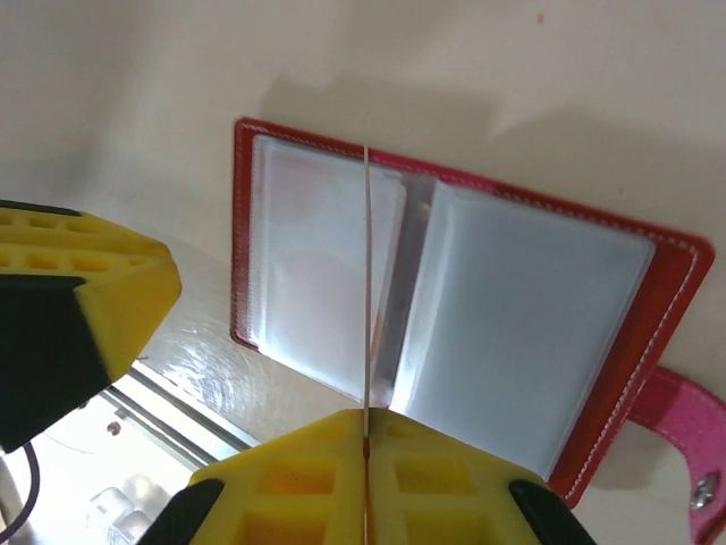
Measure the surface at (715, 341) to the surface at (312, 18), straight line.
~0.156 meters
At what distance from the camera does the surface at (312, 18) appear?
~0.146 meters
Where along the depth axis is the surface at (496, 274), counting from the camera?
~0.137 meters
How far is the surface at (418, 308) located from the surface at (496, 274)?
~0.031 meters
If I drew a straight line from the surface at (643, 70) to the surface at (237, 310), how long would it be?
~0.174 meters
